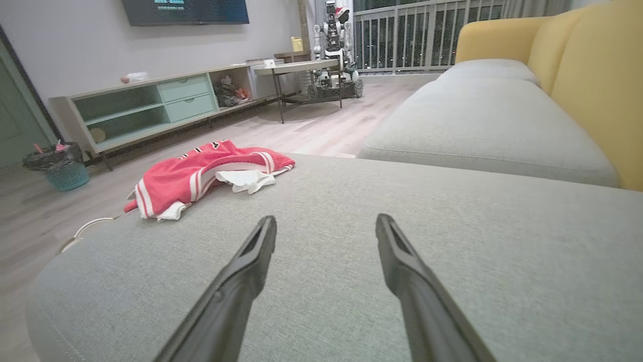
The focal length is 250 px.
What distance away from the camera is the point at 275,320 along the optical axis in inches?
8.46

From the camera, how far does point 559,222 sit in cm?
26.2

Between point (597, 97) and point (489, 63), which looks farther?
point (489, 63)

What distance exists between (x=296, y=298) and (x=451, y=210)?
21.0 centimetres

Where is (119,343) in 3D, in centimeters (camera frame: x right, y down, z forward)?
(-19.3, 13.5, 22.8)

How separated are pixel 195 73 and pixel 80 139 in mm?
965

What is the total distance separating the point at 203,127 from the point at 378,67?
9.593 feet

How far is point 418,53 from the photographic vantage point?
140.52 inches

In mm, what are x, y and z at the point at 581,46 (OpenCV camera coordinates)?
(999, -595, 885)

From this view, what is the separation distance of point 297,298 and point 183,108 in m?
2.333

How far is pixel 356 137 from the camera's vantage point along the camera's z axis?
180.8 cm

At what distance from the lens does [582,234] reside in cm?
24.4

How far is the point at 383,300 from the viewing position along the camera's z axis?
0.696 ft

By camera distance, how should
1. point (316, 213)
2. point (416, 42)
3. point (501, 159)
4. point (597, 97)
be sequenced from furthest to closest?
point (416, 42), point (597, 97), point (501, 159), point (316, 213)

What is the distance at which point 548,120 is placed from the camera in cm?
65.2

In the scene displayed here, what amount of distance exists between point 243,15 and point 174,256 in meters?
3.201

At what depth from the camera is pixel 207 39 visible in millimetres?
2432

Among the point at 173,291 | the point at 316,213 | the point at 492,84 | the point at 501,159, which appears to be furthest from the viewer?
the point at 492,84

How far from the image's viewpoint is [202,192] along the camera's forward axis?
405 mm

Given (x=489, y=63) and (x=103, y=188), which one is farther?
(x=489, y=63)

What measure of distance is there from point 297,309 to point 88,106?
7.612 ft

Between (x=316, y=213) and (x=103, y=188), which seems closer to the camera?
(x=316, y=213)

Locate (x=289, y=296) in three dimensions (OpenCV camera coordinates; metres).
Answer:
(-0.030, 0.089, 0.230)
